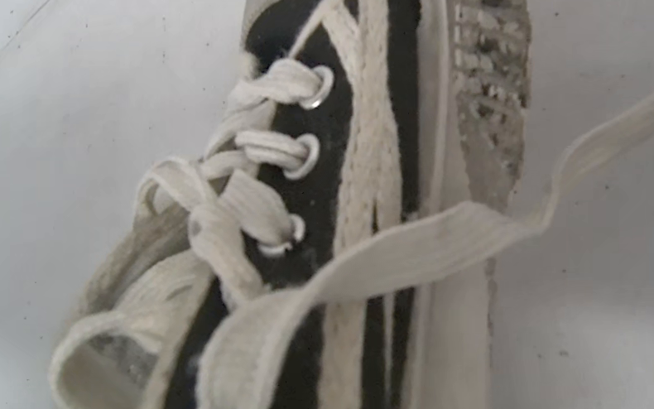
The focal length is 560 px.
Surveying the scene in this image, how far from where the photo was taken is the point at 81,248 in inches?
11.35

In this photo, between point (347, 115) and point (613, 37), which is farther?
point (613, 37)

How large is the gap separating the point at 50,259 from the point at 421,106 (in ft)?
0.85

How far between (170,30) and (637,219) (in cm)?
20.8

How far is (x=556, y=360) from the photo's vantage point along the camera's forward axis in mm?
164

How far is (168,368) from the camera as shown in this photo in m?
0.09

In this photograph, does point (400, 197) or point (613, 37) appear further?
point (613, 37)

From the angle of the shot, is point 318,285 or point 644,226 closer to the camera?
point 318,285

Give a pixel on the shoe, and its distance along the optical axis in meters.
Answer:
[343, 176], 0.103 meters

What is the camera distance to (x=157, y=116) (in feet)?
0.86

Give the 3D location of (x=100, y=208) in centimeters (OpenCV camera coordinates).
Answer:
(-11.1, 0.1, 28.2)

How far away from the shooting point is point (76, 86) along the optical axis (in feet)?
0.98

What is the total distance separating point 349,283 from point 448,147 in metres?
0.03

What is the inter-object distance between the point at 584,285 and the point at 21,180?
0.30 meters

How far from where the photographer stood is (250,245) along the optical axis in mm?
108

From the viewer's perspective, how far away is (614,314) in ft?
0.51

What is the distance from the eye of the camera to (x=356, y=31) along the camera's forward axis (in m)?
0.11

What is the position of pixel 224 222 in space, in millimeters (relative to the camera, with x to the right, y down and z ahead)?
(-19, 3, 109)
